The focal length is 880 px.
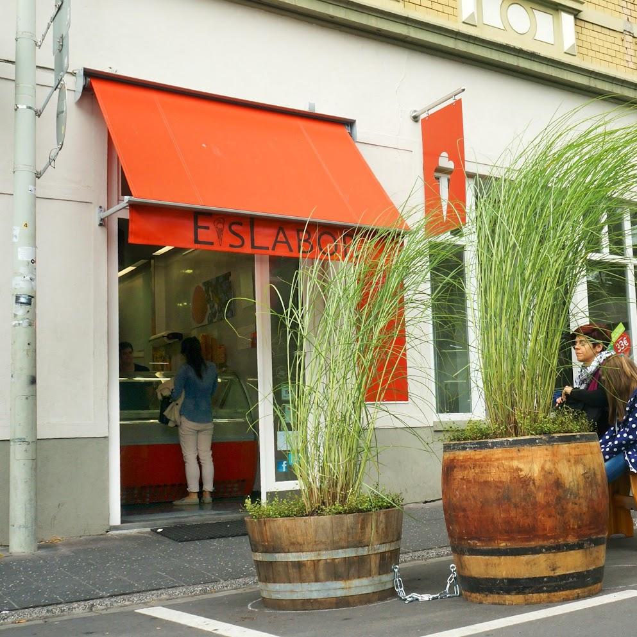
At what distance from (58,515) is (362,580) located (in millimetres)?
3266

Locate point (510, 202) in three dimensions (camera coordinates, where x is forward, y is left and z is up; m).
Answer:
(4.50, -0.98, 0.59)

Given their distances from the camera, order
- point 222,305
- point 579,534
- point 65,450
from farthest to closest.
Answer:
point 222,305
point 65,450
point 579,534

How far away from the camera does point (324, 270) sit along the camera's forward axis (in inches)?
202

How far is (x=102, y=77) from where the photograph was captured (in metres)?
7.43

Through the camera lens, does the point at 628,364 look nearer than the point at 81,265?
Yes

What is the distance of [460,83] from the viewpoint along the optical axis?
9836 mm

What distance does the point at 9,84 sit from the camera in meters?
7.00

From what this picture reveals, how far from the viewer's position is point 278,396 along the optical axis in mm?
8531

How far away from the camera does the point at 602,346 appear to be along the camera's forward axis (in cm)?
566

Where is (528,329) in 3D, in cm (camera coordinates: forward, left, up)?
(443, -106, -6)

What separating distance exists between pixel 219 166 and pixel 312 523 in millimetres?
3803

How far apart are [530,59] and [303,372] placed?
694 centimetres

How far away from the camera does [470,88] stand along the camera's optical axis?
9945 mm

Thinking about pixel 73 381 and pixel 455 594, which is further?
pixel 73 381

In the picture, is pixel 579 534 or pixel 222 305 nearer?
pixel 579 534

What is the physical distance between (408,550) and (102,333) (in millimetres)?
2997

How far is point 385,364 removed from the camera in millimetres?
4789

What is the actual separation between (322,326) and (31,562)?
9.10ft

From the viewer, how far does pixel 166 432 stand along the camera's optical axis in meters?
9.29

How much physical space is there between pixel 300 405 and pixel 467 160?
5734mm

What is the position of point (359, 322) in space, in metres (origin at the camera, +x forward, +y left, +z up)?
(4.71, -0.22, -0.02)

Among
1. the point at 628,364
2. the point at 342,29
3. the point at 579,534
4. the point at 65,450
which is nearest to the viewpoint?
the point at 579,534
